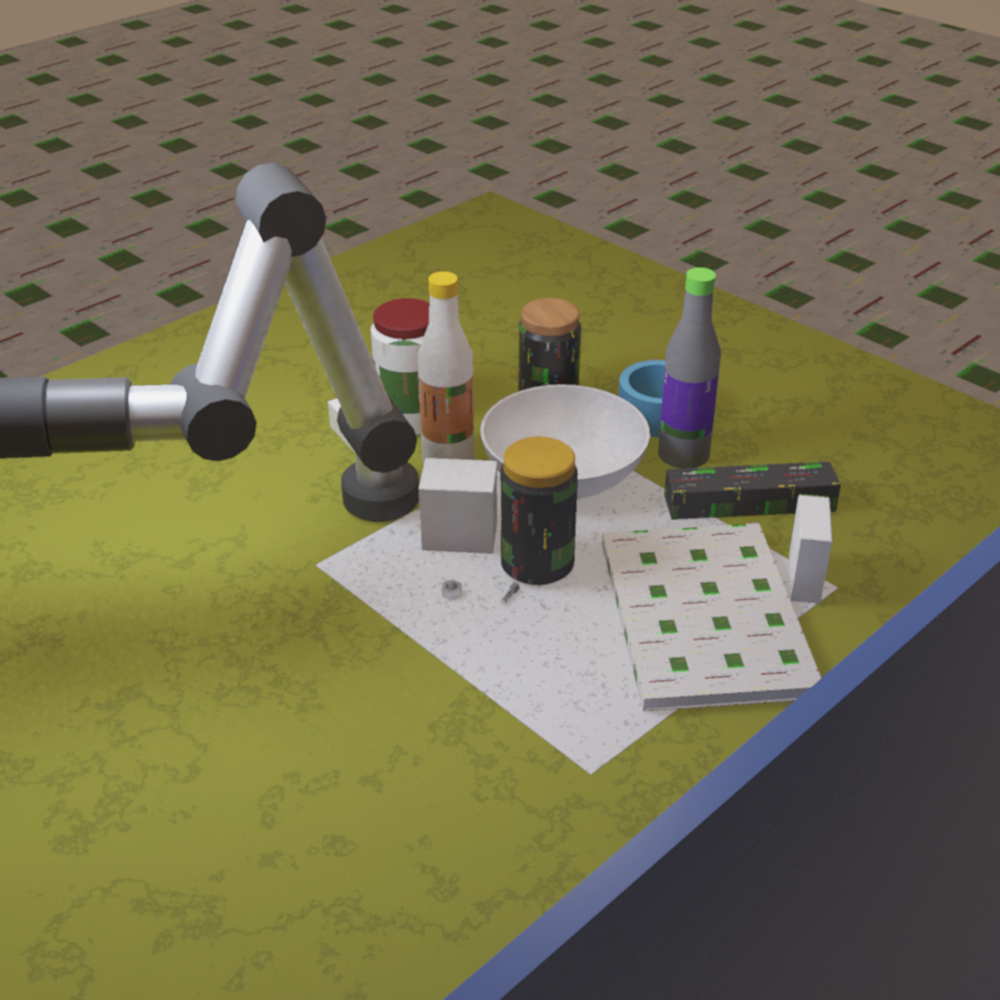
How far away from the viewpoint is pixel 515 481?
1.33 m

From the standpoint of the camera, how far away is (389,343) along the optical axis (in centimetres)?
154.5

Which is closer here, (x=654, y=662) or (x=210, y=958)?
(x=210, y=958)

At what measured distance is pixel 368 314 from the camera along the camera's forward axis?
185.8 centimetres

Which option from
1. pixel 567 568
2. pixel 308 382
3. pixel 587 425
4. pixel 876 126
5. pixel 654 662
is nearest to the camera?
pixel 654 662

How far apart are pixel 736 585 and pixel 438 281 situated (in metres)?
0.44

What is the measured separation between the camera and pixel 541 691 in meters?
1.28

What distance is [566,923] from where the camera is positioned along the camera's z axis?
2.399 ft

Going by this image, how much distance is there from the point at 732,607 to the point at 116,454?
0.73 meters

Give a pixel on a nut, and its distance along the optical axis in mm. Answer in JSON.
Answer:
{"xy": [451, 589], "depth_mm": 1399}

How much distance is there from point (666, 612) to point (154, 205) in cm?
341.2

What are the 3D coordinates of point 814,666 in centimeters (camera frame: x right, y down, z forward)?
(29.4, 15.6, 128.6)

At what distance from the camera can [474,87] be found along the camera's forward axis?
5.17 meters

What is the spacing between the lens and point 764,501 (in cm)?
148.6

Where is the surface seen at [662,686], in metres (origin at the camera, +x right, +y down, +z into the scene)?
(0.149, 0.172, 1.265)

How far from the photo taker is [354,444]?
143.8 cm

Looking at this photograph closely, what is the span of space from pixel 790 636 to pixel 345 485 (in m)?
0.50

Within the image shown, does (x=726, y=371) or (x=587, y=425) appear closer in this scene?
(x=587, y=425)
